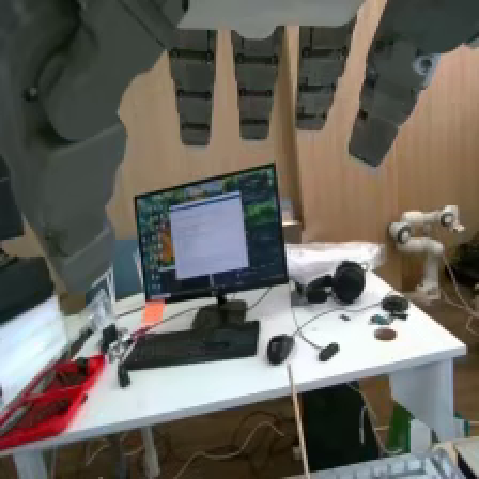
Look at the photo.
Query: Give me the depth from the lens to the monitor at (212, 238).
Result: Depth: 107 centimeters.
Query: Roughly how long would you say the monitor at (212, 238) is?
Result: around 53 centimeters
